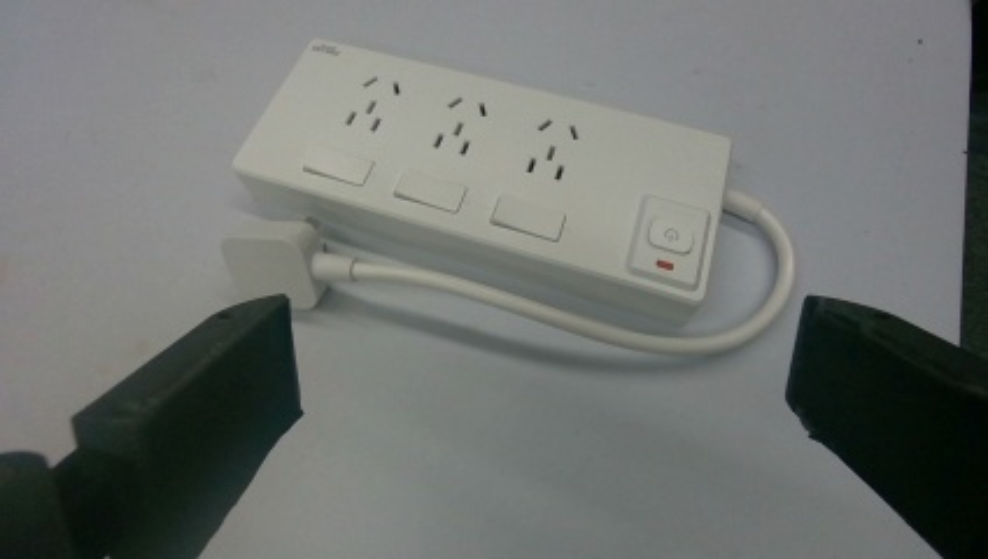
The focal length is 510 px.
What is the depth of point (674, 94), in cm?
26.6
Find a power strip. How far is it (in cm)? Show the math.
Pixel: (558, 189)
Opposite edges: (263, 115), (714, 233)
Apparent span = √((714 - 263)² + (233 - 115)²) = 466 px
Actual span ≈ 20.7 cm
Distance = focal length · actual span / apparent span = 510 · 20.7 / 466 = 22.7 cm
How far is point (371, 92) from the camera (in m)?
0.24
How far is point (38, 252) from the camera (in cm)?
23.5
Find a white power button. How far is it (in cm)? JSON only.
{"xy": [669, 236], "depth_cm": 20.2}
